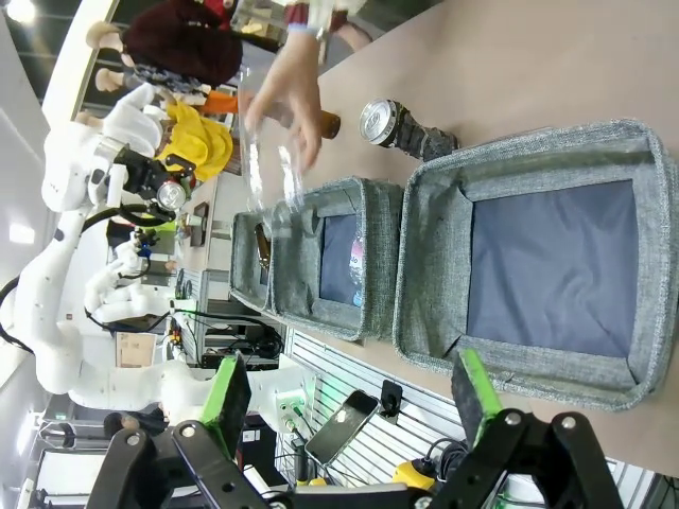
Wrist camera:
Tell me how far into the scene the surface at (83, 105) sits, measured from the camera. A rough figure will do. Somewhere near 4254 millimetres.
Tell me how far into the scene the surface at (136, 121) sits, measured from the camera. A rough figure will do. Somewhere near 1990 millimetres.
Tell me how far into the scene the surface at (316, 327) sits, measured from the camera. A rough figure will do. Somewhere near 584 millimetres.
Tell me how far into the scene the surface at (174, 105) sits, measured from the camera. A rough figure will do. Somewhere near 2153 millimetres.
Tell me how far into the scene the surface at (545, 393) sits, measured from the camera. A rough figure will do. Somewhere near 264 millimetres.
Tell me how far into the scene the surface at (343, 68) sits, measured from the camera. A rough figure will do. Somewhere near 756 millimetres.
